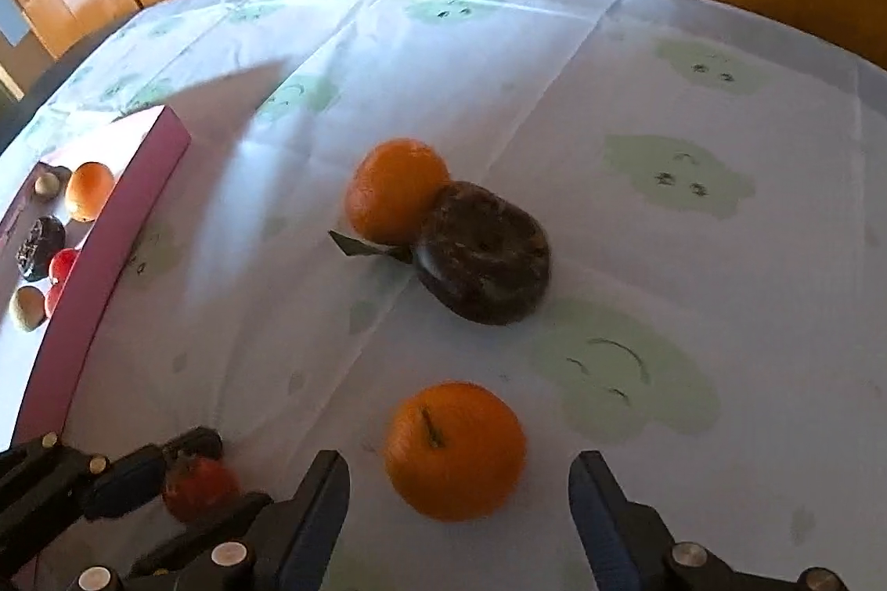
**Imagine showing someone this image flipped left-to-right; which object would they see farther right, the small red tomato at (x=196, y=486) or the orange at (x=452, y=443)?
(A) the small red tomato (B) the orange**
A

**If the orange at (x=452, y=443) and the small red tomato at (x=196, y=486) were swept rightward together in the camera's view, which of the small red tomato at (x=196, y=486) or the orange at (x=452, y=443) would be at the back, liable to be bumped from behind?
(A) the small red tomato (B) the orange**
A

